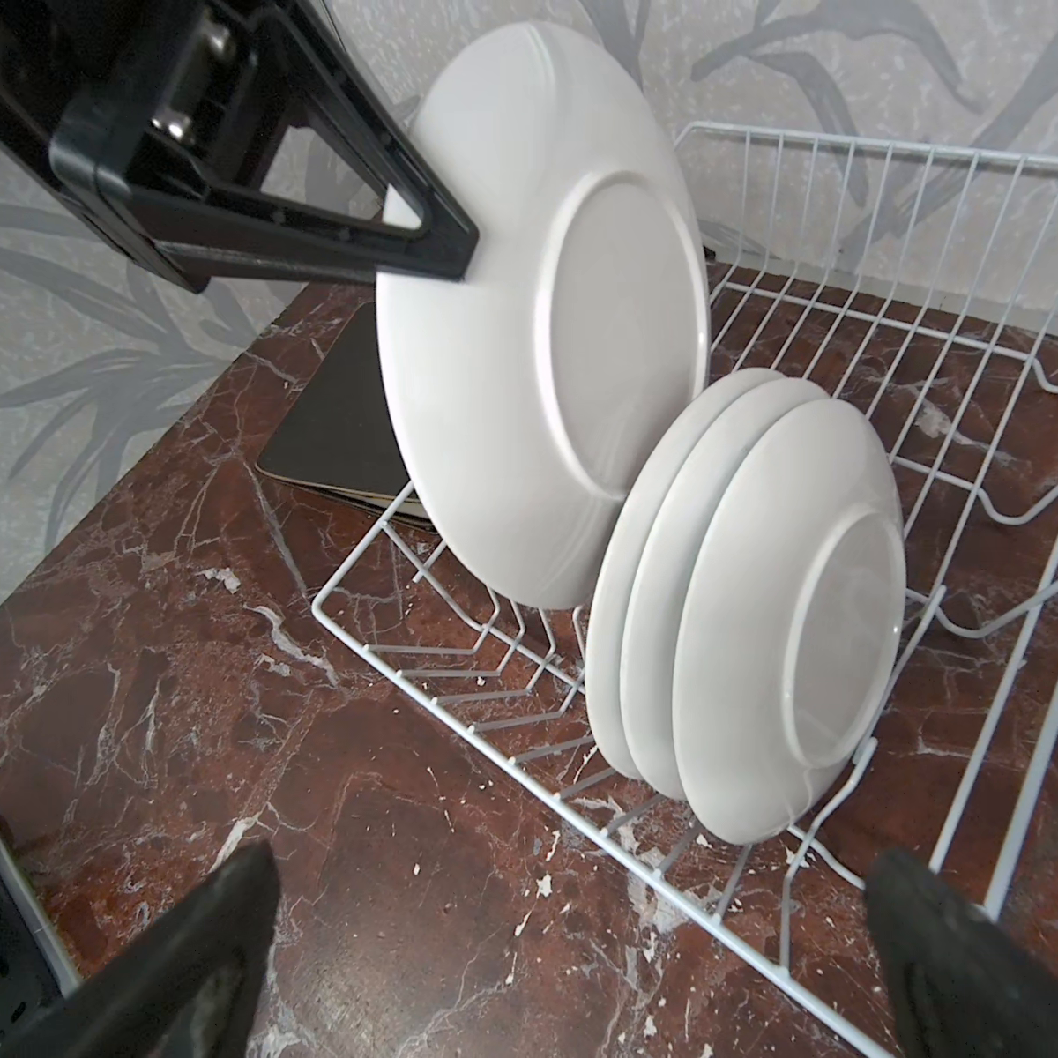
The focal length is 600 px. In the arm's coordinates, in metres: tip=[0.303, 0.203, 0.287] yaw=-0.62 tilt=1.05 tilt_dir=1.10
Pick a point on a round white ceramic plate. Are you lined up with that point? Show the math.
Round white ceramic plate: at (546, 361)
Going straight down, the gripper lands at: (689, 917)
Offset right in the picture ~ -0.011 m
Offset up in the picture ~ 0.142 m
Picture right, in the arm's axes = (cos(yaw), sin(yaw)) = (cos(-0.62), sin(-0.62)) = (0.814, -0.581)
Picture up, in the arm's axes = (-sin(yaw), cos(yaw)) = (0.581, 0.814)
Move = offset right * picture right + offset up * picture up = -0.011 * (0.814, -0.581) + 0.142 * (0.581, 0.814) = (0.074, 0.122) m
New position = tip + move = (0.303, 0.203) + (0.074, 0.122) = (0.377, 0.325) m
Distance to move = sqrt(0.074**2 + 0.122**2) = 0.143 m
Lined up (within 0.02 m)? 0.143 >= 0.02, so no
